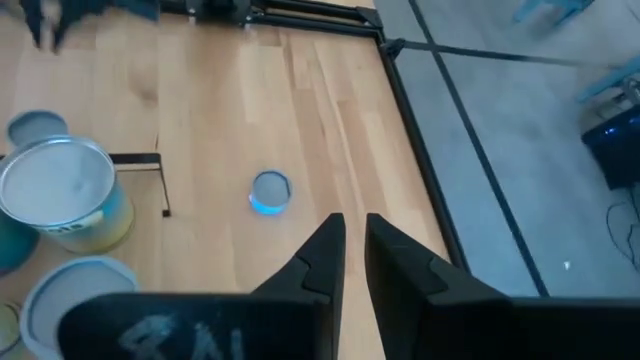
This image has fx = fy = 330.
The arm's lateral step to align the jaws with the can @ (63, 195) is 7 inches to the left.
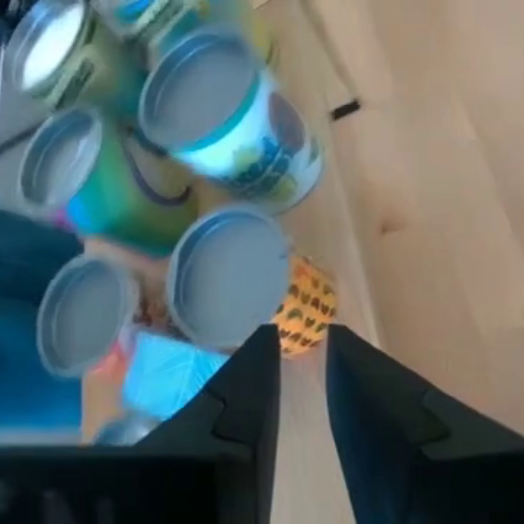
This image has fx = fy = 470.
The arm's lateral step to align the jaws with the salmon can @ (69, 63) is 5 inches to the left.
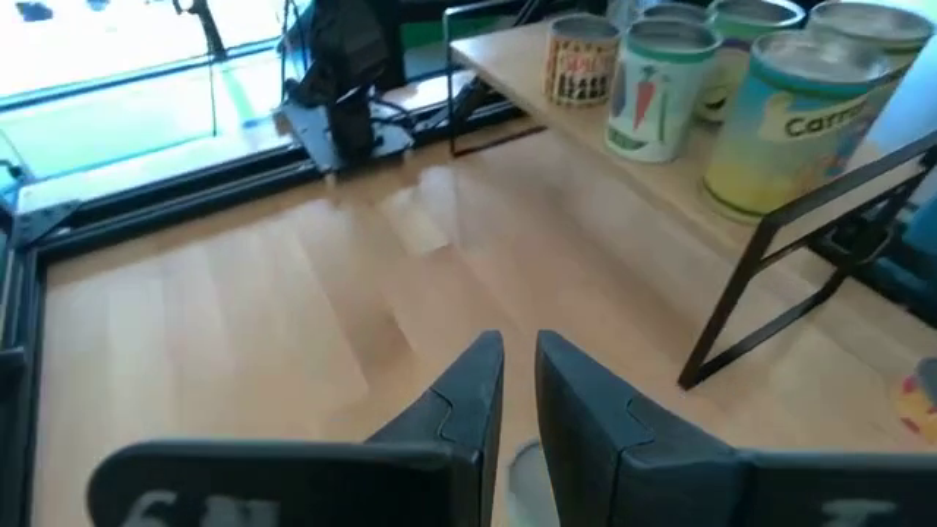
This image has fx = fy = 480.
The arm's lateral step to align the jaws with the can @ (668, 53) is 5 inches to the right.
